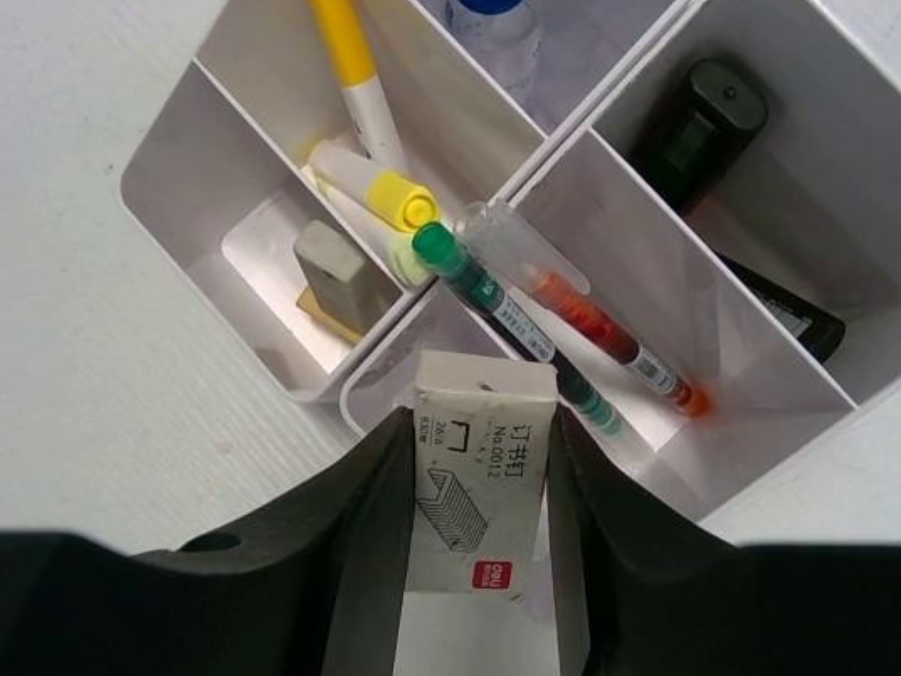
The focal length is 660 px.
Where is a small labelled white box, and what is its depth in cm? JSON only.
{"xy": [483, 407], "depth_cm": 13.4}
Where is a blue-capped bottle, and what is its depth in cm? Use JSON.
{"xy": [495, 2], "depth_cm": 17.8}
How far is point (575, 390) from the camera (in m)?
0.209
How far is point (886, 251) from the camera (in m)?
0.174
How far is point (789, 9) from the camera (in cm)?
14.5
